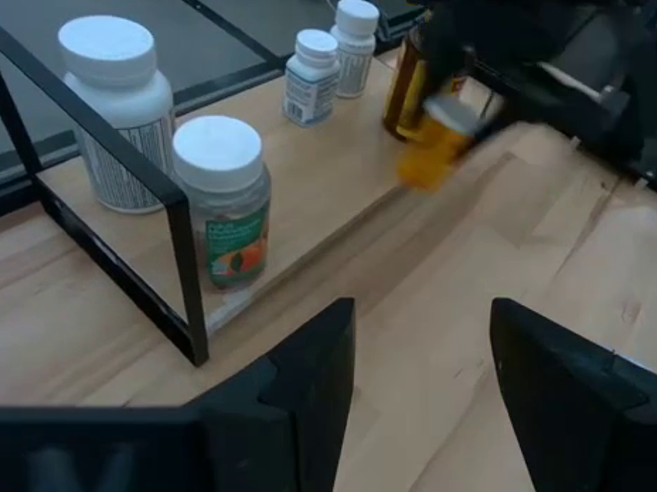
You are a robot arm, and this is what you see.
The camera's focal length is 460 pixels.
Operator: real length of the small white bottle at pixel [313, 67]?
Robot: Somewhere around 0.089m.
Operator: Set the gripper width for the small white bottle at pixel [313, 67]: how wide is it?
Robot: My estimate is 0.048m.
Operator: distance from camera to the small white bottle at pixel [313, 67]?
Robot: It's 0.431m away.
